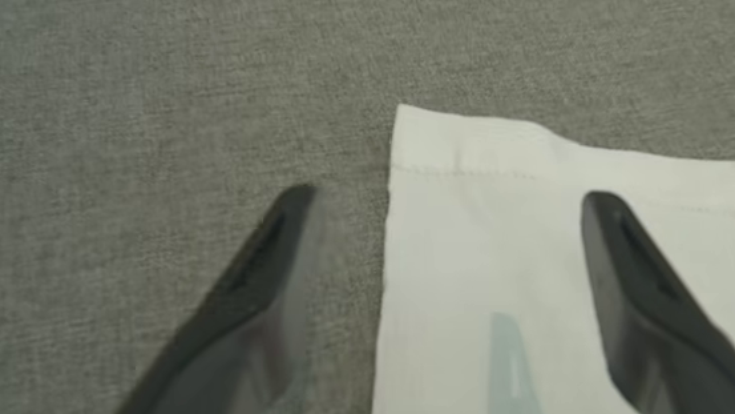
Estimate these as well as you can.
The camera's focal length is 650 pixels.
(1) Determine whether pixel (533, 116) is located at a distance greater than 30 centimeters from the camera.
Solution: no
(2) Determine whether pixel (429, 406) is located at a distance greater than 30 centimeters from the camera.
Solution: no
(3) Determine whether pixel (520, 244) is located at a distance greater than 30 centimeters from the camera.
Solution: no
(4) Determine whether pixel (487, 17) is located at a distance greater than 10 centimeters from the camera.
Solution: yes
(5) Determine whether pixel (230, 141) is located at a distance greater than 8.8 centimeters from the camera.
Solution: yes
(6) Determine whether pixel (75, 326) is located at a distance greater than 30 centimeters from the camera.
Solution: no
